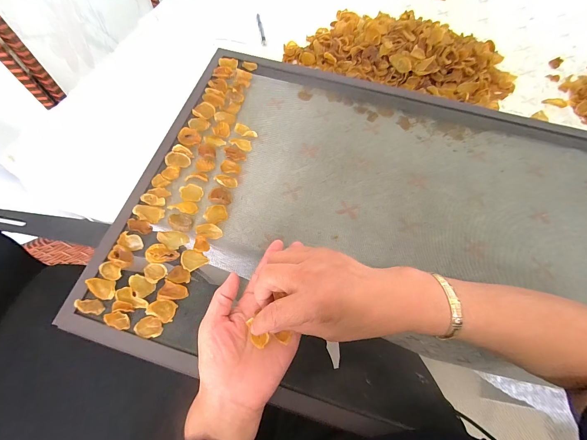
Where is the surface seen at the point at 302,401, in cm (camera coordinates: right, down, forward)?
(0.9, 19.1, 28.8)

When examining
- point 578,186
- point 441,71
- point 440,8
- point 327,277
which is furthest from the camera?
point 440,8

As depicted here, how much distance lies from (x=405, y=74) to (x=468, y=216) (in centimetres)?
27.5

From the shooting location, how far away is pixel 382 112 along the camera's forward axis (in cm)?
48.3

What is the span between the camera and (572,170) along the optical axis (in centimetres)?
43.6

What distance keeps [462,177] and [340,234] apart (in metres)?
0.220

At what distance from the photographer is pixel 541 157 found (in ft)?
1.450

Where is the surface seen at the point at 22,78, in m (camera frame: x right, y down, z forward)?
(-0.503, -0.262, 0.492)

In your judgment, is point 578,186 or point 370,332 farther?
point 578,186

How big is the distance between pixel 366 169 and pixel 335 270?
0.813 ft

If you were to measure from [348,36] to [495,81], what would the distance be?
0.286 meters

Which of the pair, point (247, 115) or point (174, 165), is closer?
point (174, 165)

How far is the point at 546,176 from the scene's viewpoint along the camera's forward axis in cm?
43.7

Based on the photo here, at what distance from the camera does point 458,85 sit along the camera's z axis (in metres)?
0.488

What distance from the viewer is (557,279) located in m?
0.354

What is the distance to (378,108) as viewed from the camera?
48.6 centimetres

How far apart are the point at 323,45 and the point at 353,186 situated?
0.323 m

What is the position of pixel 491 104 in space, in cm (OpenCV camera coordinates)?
(34.5, -20.1, 48.1)

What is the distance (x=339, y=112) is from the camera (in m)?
0.482

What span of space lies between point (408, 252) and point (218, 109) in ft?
1.170

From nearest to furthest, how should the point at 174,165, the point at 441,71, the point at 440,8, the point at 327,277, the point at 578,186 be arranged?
the point at 327,277 → the point at 174,165 → the point at 578,186 → the point at 441,71 → the point at 440,8

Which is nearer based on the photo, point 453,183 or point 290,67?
point 453,183

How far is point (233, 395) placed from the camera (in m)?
0.233
